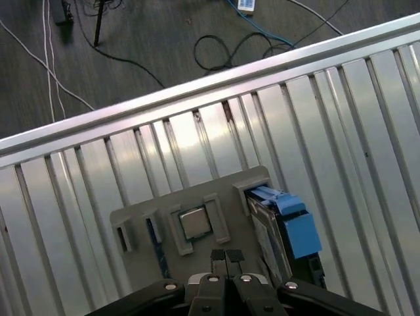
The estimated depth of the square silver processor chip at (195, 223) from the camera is 0.32 m.
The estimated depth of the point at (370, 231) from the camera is 0.34 m.
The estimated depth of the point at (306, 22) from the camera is 1.21 m.
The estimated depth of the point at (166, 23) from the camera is 1.19 m.
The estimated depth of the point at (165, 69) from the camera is 1.19 m.
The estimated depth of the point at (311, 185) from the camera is 0.34 m.
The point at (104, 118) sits 0.34 m from the camera.
